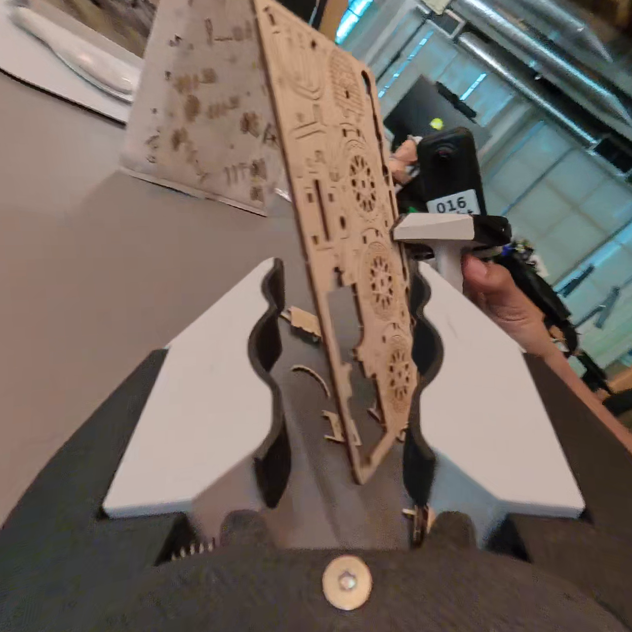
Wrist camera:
Between the wooden parts sheet at (341, 239) and the printed booklet at (204, 113), the one lying at greater depth is the printed booklet.
Seen from the camera, the surface at (519, 440) lies at a depth of 70 mm.
The depth of the surface at (442, 152) is 309 mm.
